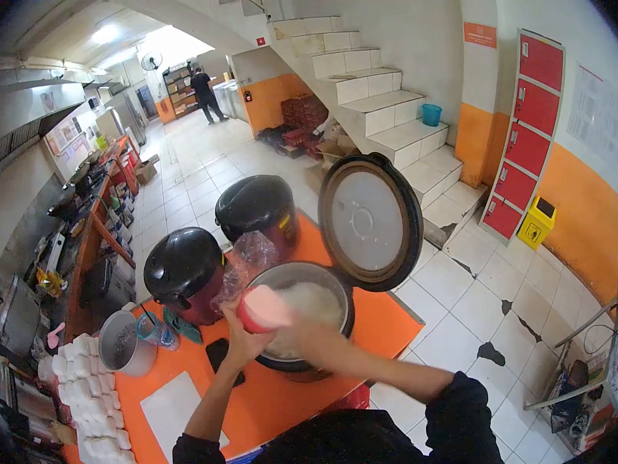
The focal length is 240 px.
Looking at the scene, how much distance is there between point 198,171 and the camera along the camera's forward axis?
3426 millimetres

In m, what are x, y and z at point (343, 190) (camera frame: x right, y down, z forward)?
(0.071, -0.086, 0.485)

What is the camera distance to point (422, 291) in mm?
1553

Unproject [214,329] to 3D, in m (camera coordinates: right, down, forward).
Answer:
(-0.298, 0.309, 0.665)

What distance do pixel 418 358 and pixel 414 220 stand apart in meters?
1.261

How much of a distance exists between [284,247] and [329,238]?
0.228 m

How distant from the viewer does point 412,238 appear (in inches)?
13.70

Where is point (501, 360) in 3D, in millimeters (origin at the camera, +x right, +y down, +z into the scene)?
(1274, 851, 1000)

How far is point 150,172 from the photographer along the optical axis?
364.4cm

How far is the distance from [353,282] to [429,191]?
156.9 centimetres

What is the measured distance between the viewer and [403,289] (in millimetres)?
1590

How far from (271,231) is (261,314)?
0.369 m

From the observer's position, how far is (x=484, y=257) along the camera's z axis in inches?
63.31

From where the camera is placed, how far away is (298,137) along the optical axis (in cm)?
308.3

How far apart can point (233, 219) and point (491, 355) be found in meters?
1.708

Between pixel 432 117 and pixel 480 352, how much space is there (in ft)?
6.865

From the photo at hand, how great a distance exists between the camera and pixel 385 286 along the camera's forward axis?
42.3cm

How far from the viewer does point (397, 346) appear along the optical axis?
0.614m
